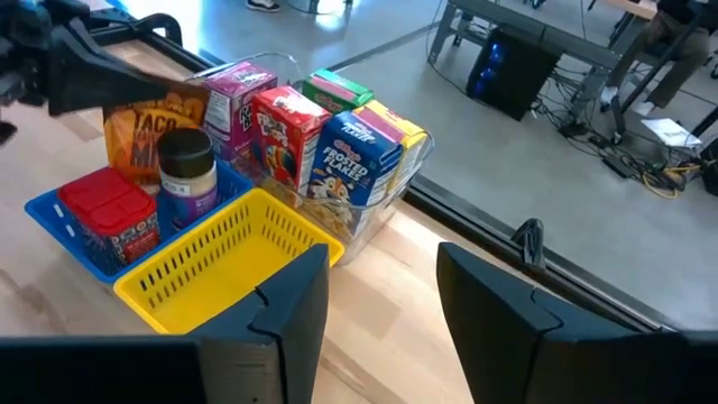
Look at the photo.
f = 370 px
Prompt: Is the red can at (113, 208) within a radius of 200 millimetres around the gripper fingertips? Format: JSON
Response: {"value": false}

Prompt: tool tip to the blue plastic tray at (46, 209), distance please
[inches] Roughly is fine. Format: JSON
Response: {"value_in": 13}

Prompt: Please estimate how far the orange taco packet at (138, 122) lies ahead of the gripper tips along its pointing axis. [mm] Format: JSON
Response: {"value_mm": 212}

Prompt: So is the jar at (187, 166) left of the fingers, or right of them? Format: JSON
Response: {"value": "left"}

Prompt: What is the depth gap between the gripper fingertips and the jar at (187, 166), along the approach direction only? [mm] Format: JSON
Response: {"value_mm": 194}

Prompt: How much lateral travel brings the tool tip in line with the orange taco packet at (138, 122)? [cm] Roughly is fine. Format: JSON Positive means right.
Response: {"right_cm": -19}

